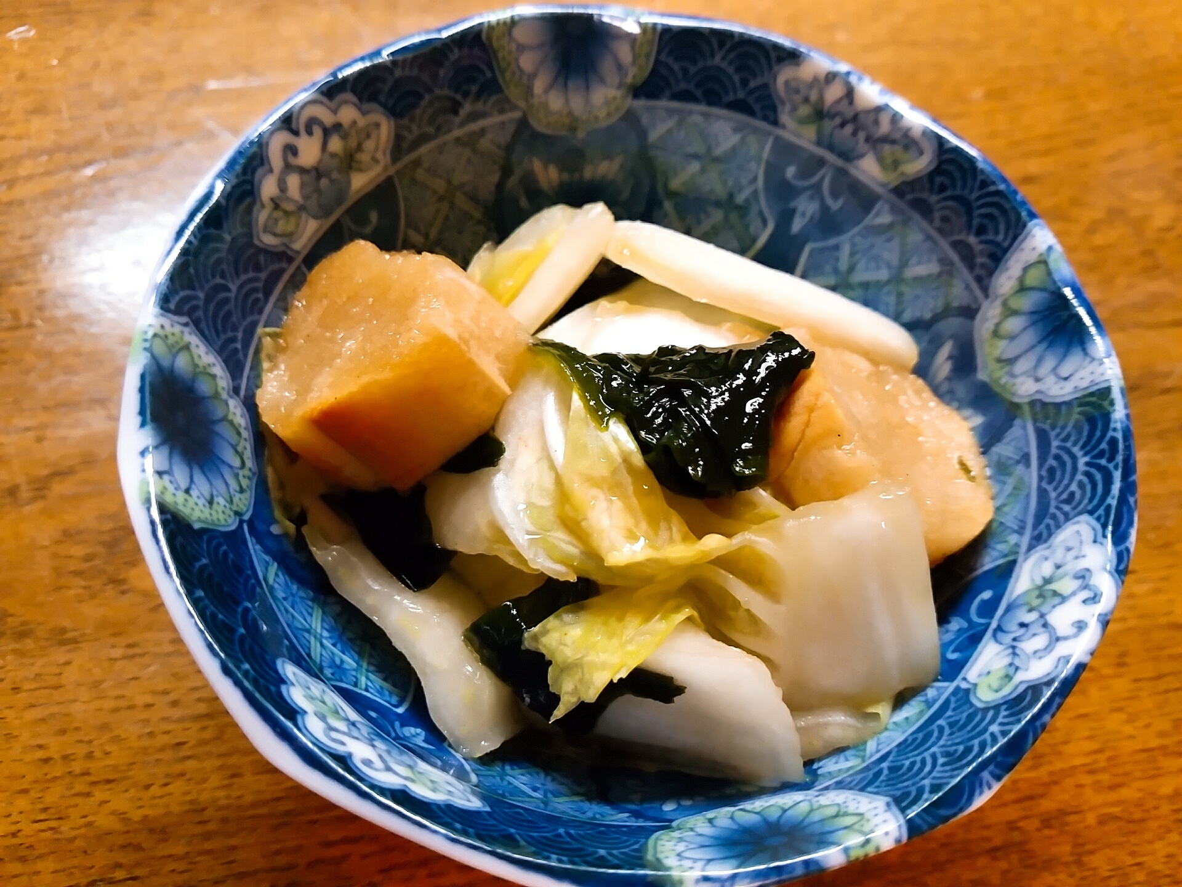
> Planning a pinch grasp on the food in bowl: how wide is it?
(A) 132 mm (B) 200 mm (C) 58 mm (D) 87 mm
D
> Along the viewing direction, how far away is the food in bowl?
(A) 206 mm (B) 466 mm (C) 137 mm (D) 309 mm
C
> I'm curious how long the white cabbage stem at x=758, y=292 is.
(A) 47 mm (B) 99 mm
A
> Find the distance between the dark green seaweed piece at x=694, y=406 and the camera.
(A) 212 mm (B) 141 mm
B
